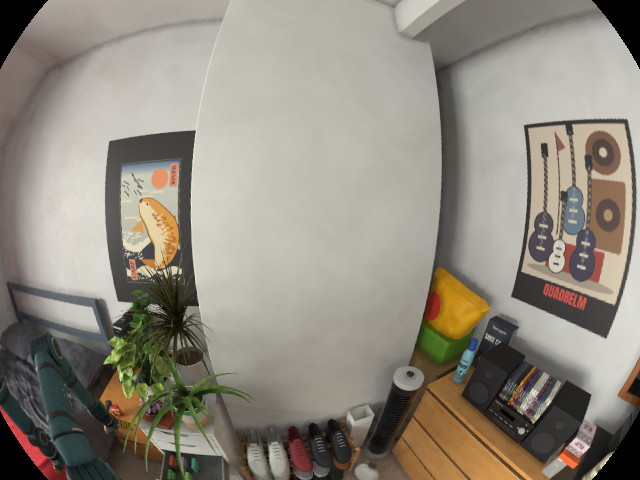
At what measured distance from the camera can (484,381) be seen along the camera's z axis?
58.2 centimetres

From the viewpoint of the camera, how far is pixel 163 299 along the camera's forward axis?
719mm

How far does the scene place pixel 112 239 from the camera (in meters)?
0.82

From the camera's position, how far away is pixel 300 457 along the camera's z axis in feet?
2.31

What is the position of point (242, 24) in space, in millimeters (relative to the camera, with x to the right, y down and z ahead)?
(-303, -843, 517)

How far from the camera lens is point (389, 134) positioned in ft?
2.54

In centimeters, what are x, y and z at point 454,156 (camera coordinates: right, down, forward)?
(91.9, -57.0, 122.3)

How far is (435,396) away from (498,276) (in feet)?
2.40

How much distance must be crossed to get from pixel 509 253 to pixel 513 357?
0.56m

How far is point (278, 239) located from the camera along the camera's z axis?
726 millimetres

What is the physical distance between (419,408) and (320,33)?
180.1 cm

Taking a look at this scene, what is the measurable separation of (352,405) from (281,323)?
2.493 ft

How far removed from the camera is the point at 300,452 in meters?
0.73

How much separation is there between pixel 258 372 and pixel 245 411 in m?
0.31

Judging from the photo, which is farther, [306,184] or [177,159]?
[177,159]

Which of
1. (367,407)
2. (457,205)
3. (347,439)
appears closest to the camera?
(347,439)

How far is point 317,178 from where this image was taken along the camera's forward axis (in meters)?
0.73

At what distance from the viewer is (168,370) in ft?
2.07

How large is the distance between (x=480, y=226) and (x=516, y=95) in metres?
0.84

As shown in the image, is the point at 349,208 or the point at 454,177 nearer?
the point at 349,208

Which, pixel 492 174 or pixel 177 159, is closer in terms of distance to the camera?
pixel 177 159

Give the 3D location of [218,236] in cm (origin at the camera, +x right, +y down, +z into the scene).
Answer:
(-33.3, -1.1, 66.5)

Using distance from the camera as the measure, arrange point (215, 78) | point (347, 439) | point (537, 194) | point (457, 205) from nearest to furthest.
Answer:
point (215, 78)
point (537, 194)
point (347, 439)
point (457, 205)
